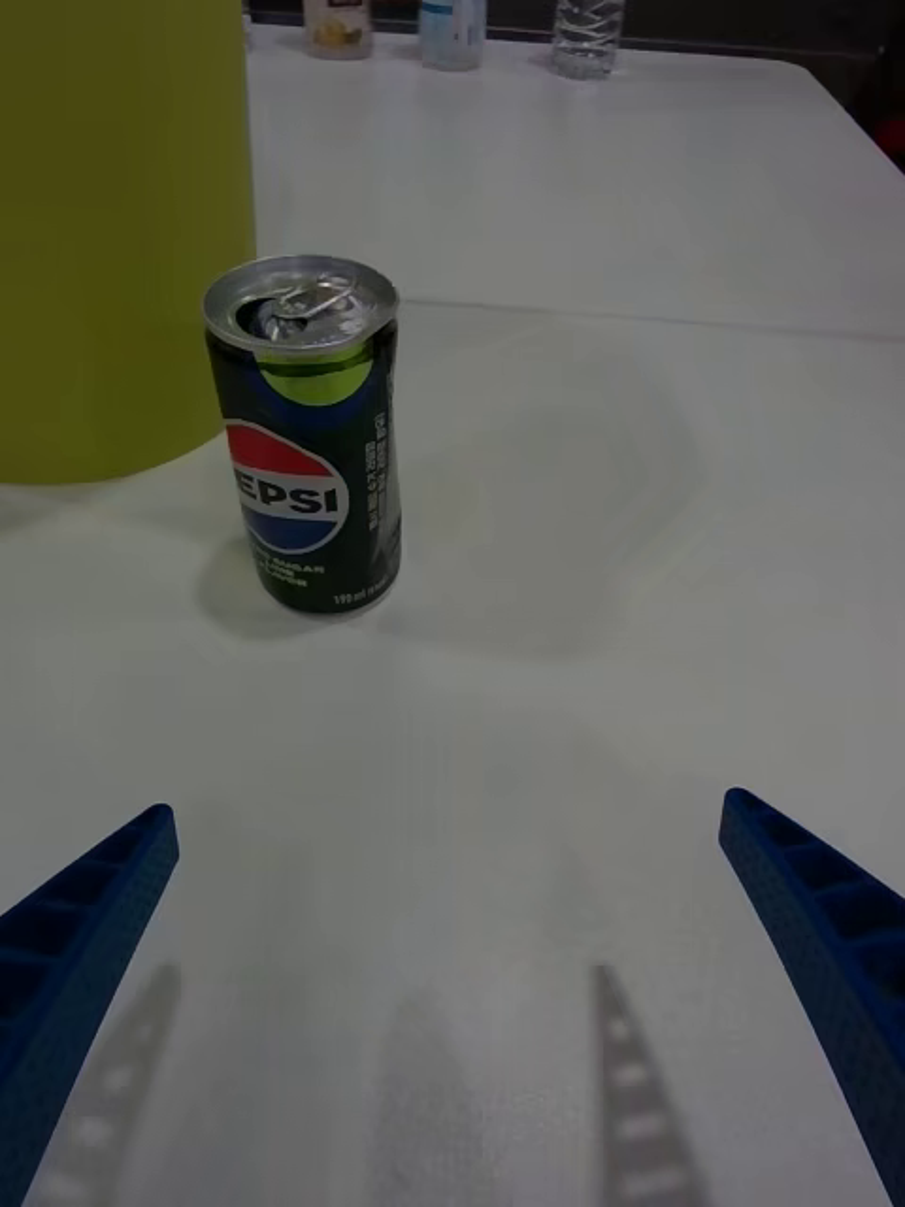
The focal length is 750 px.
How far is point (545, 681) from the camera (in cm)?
24.4
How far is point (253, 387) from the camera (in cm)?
19.1
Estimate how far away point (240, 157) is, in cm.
27.9
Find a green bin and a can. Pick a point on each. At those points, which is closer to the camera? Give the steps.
Green bin: at (115, 227), depth ≈ 24.4 cm
Can: at (313, 446), depth ≈ 20.2 cm
Depths: 20.2 < 24.4
Closer to the camera: can
